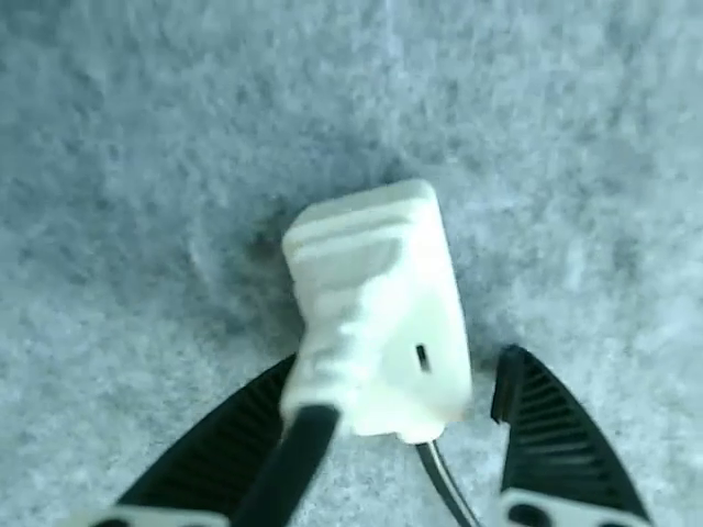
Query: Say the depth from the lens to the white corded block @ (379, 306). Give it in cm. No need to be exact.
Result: 9
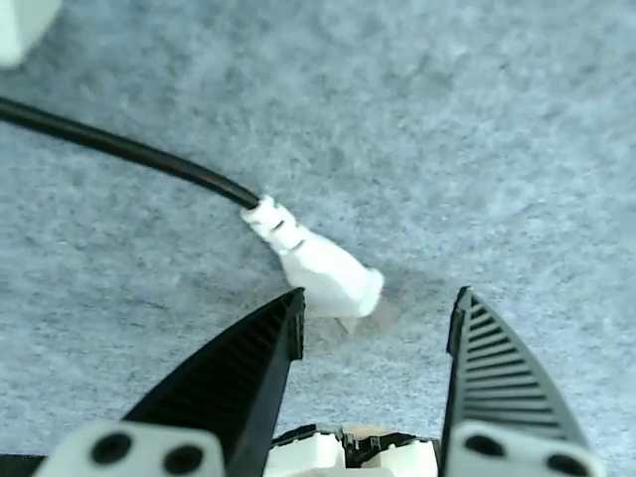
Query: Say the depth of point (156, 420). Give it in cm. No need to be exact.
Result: 8
